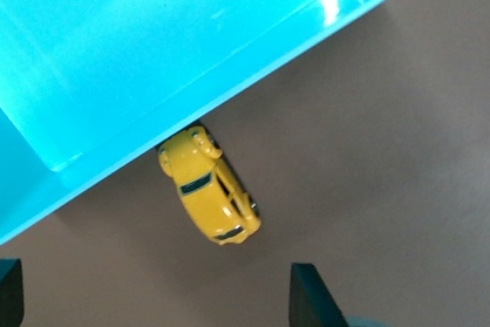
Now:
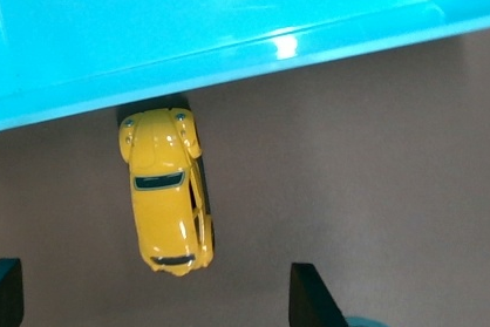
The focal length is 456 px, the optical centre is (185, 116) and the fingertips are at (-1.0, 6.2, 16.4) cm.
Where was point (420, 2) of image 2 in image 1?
out of view
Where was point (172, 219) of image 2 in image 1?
[216, 207]
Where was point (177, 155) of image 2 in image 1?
[202, 162]
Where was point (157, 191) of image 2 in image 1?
[198, 191]
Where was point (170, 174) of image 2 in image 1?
[202, 176]
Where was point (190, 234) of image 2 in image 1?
[233, 213]
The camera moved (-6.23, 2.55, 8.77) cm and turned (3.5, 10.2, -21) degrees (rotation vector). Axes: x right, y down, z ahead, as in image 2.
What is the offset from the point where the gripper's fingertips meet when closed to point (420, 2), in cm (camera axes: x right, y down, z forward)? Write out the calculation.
Same point in image 1: out of view, so can't triangulate
Depth by eye ≈ 25.3 cm
Right of the camera ≈ 13.2 cm
Down from the camera ≈ -6.4 cm
From the fingertips = (right, down, depth) − fingertips = (13.2, -6.4, 25.3) − (-1.0, 6.2, 16.4) = (14.2, -12.6, 8.9) cm
Between the fingers? no
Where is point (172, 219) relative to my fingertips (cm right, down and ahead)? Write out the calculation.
Same point in image 1: (216, 207)
Lens distortion: small
Corrected for the turn = (216, 207) rotated by (-3.5, -10.2, 21) degrees = (95, 227)
Shift in x = 95 − 172 = -77 px
Pixels from centre = 95 − 185 = -90 px
Depth = (focal length × move right − pixels from centre × move ahead) ÷ shift = (456 × (-6.23) − (-90) × 8.77) ÷ (-77) = (-2840.88 − (-789.3)) ÷ (-77) = -2051.58 ÷ (-77) = 26.6 cm
Right of the camera = (x − centre x) × depth ÷ focal length = (172 − 185) × 26.6 ÷ 456 = -0.8 cm
Down from the camera = (y − centre y) × depth ÷ focal length = (219 − 116) × 26.6 ÷ 456 = 6.0 cm
From the fingertips = (right, down, depth) − fingertips = (-0.8, 6.0, 26.6) − (-1.0, 6.2, 16.4) = (0.2, -0.2, 10.2) cm
Between the fingers? no
